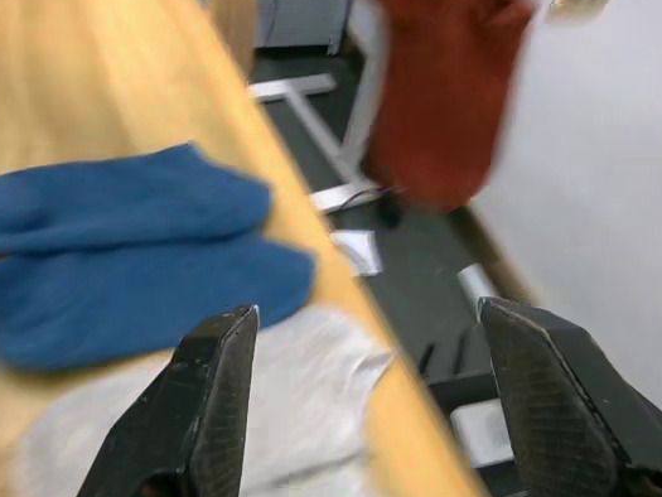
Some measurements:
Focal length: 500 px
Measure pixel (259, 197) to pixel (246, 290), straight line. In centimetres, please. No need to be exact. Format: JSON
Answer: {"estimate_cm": 7}
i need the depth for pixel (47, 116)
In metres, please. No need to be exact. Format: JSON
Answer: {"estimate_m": 0.37}
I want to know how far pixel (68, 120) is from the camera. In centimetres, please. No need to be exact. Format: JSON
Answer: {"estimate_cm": 37}
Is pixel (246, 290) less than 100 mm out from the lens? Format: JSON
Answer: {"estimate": false}
